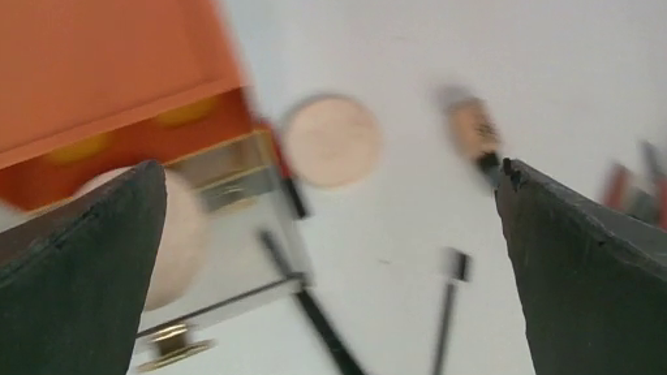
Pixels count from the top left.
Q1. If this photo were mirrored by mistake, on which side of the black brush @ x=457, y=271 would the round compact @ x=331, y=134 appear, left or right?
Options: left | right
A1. right

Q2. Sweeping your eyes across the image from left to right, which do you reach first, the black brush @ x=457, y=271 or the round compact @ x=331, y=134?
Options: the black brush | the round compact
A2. the round compact

